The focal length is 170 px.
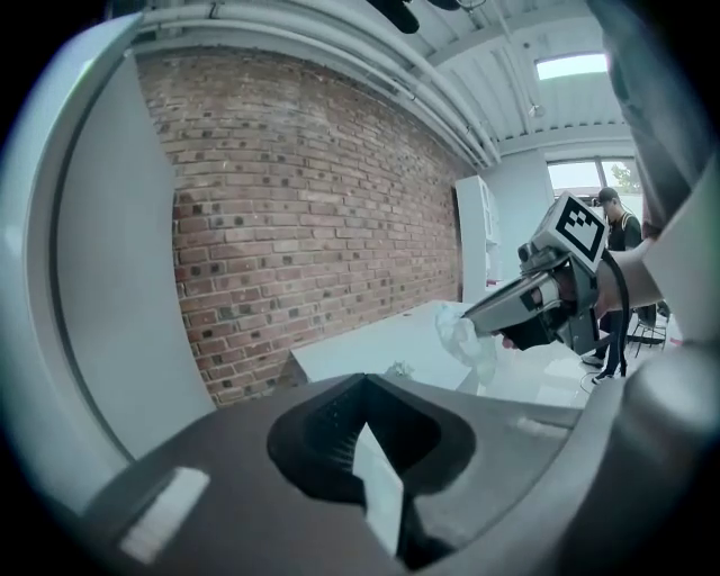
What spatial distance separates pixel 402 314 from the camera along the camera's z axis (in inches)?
44.41

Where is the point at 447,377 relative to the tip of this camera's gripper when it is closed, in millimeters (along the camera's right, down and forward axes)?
(258, 220, 348)

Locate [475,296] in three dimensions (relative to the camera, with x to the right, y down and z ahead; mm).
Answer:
(1163, 75, 1544)

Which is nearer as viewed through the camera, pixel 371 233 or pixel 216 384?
pixel 216 384

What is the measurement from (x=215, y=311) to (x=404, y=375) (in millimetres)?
694

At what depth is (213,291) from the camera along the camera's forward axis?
526mm

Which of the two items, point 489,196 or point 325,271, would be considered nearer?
point 325,271

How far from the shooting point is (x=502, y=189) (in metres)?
1.89

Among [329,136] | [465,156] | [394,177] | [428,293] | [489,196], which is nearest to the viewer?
[329,136]

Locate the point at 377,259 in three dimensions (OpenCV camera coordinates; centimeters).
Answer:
(9.8, -17.7, 99.6)

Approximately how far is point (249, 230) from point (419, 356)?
828 millimetres

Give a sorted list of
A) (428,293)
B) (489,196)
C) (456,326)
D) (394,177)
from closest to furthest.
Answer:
(456,326) → (394,177) → (428,293) → (489,196)

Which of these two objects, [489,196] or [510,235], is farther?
[510,235]

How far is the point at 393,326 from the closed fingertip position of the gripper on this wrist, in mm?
849

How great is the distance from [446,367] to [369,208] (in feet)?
2.88

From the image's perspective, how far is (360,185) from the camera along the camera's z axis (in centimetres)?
88.4

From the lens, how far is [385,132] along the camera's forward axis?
37.91 inches

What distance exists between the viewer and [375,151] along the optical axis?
0.93 m

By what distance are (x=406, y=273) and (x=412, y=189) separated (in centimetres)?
65.7

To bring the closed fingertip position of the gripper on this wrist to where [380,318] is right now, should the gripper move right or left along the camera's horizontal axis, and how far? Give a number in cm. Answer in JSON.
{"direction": "right", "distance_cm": 11.5}

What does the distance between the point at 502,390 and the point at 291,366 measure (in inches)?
63.66

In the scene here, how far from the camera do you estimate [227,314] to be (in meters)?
0.56

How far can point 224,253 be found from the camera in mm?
543

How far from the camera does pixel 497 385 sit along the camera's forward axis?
3.696 feet

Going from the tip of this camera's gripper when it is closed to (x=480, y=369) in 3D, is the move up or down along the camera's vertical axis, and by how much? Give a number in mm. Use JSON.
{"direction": "down", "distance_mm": 31}

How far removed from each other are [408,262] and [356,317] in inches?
22.10

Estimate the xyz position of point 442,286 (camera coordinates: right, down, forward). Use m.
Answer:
(0.760, -0.025, 1.495)
